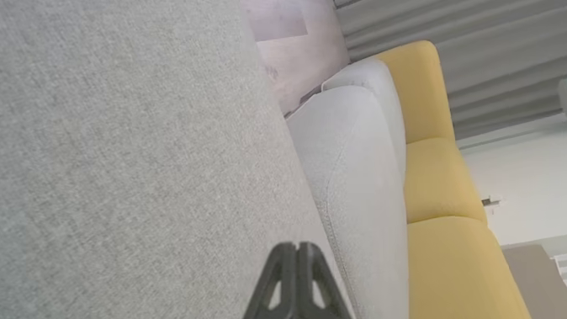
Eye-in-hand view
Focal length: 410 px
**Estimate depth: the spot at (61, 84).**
15.6 cm

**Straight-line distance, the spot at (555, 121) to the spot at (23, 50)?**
380.3 cm

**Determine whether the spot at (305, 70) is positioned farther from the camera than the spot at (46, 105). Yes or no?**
Yes

